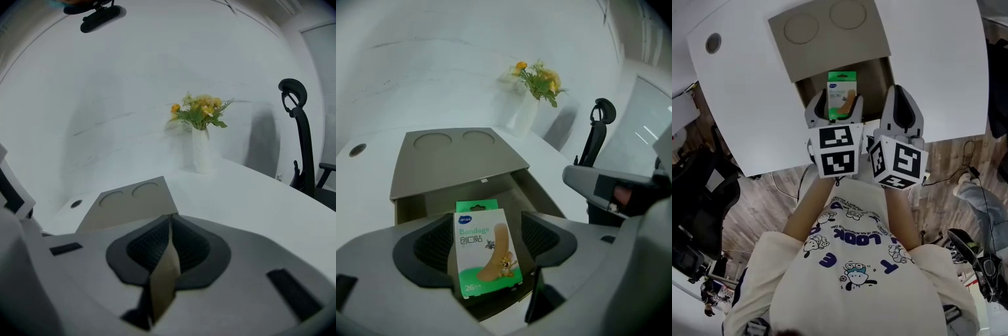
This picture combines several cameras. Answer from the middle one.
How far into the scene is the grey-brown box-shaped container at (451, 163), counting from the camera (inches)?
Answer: 5.4 in
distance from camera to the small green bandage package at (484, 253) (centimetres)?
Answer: 8.7 cm
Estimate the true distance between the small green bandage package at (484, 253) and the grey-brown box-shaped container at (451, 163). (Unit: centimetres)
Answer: 12.8 cm
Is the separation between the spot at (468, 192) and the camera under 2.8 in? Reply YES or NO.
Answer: NO
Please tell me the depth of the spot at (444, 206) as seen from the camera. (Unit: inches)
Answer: 5.1 in
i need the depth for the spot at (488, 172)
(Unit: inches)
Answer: 5.9 in
